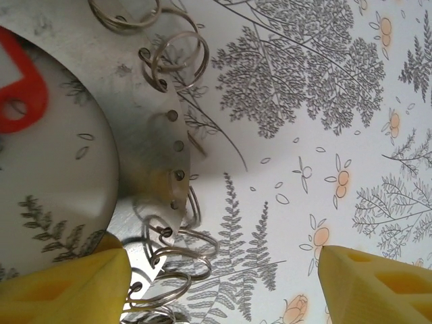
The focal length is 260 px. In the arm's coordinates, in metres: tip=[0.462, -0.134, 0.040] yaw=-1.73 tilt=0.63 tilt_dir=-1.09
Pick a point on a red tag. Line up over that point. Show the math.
Red tag: pixel (20, 88)
Spot straight below the gripper: (197, 239)
Gap right in the picture ≈ -0.057 m
Gap up in the picture ≈ 0.058 m
Picture right, in the arm's axes = (cos(yaw), sin(yaw)) = (cos(-1.73), sin(-1.73)) = (-0.159, -0.987)
Picture up, in the arm's axes = (-sin(yaw), cos(yaw)) = (0.987, -0.159)
Move = gap right × picture right + gap up × picture up = -0.057 × (-0.159, -0.987) + 0.058 × (0.987, -0.159) = (0.066, 0.047) m
New position = tip + move = (0.462, -0.134) + (0.066, 0.047) = (0.528, -0.087) m
Distance to move = √(0.066² + 0.047²) = 0.081 m
Already lined up (within 0.02 m)? 0.081 ≥ 0.02, so no
